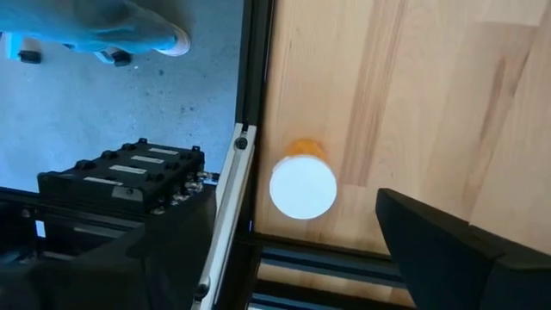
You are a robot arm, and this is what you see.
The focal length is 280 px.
The left-right offset of the white cap located at (303,181) with respect to the end effector is 0.8 cm right.
For the fingertips to be even with the white cap located at (303,181), the arm must advance 7.0 cm.
